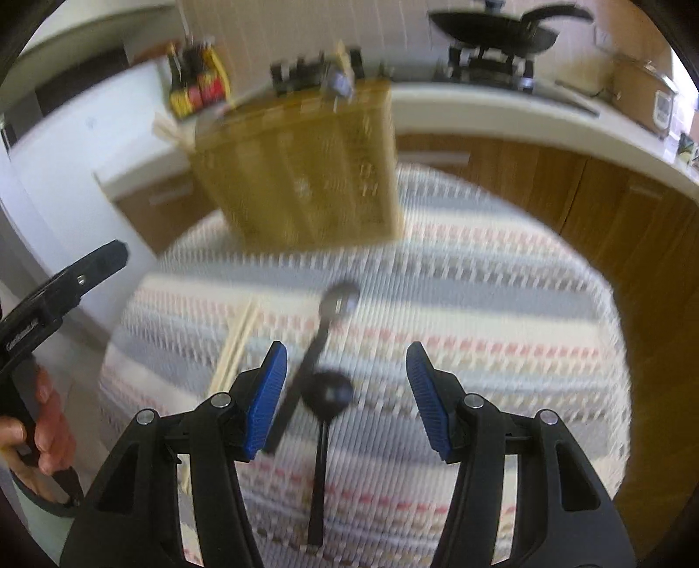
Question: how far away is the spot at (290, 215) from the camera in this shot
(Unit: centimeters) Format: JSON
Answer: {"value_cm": 24.6}

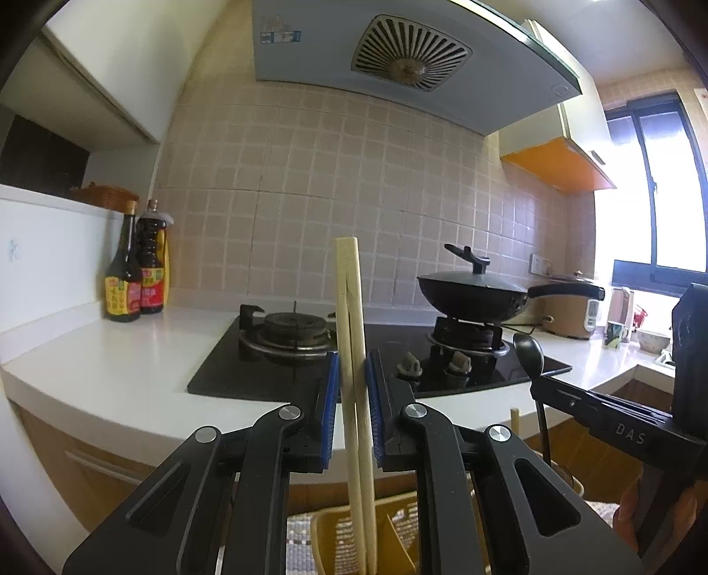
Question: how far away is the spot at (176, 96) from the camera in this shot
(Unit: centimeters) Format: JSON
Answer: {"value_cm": 57.0}

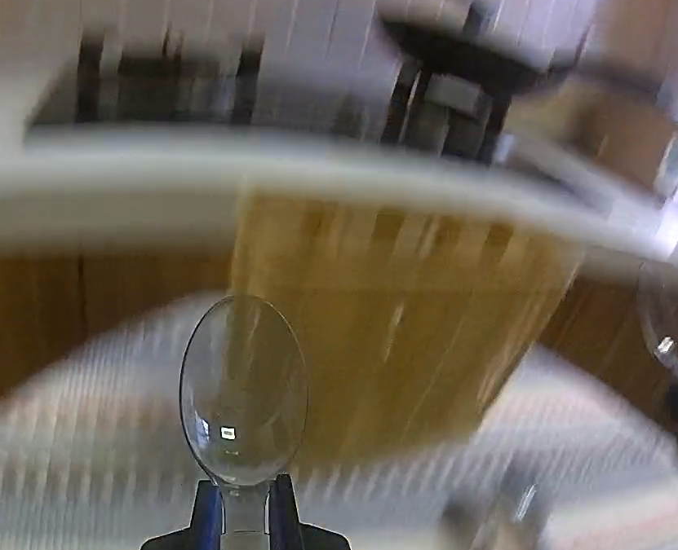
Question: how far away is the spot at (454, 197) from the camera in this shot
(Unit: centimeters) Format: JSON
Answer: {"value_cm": 45.2}

